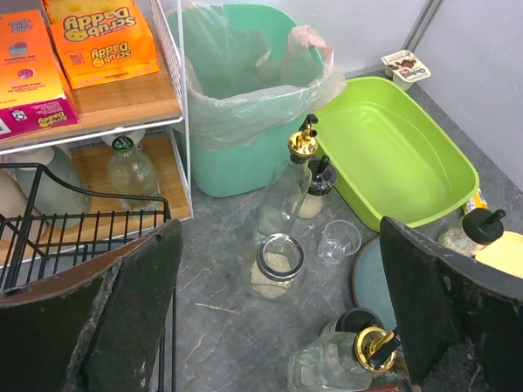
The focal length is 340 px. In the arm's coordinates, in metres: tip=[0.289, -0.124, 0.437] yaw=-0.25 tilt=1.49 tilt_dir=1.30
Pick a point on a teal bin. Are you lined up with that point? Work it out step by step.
Teal bin: pixel (241, 168)
Spot straight below the gripper: (238, 367)
Offset right in the image: about -0.018 m
Offset up in the image: about 0.275 m
Image right, in the arm's axes = (cos(yaw), sin(yaw)) = (cos(-0.25), sin(-0.25)) = (0.969, -0.247)
Image up, in the arm's axes = (-sin(yaw), cos(yaw)) = (0.247, 0.969)
Move = offset right * image right + offset up * image up = -0.018 * (0.969, -0.247) + 0.275 * (0.247, 0.969) = (0.050, 0.271) m
Goal = tip + move = (0.289, -0.124) + (0.050, 0.271) = (0.339, 0.147) m
Distance to move = sqrt(0.050^2 + 0.271^2) = 0.276 m
Lined up (within 0.02 m)? 0.276 >= 0.02, so no
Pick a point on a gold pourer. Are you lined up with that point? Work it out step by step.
Gold pourer: pixel (303, 143)
Spot straight below the gripper: (238, 367)
Offset right in the image: about 0.050 m
Offset up in the image: about 0.193 m
Image right, in the arm's axes = (cos(yaw), sin(yaw)) = (cos(-0.25), sin(-0.25)) = (0.969, -0.247)
Image up, in the arm's axes = (-sin(yaw), cos(yaw)) = (0.247, 0.969)
Move = offset right * image right + offset up * image up = 0.050 * (0.969, -0.247) + 0.193 * (0.247, 0.969) = (0.096, 0.175) m
Goal = tip + move = (0.289, -0.124) + (0.096, 0.175) = (0.385, 0.051) m
Distance to move = sqrt(0.096^2 + 0.175^2) = 0.200 m
Lined up (within 0.02 m)? 0.200 >= 0.02, so no
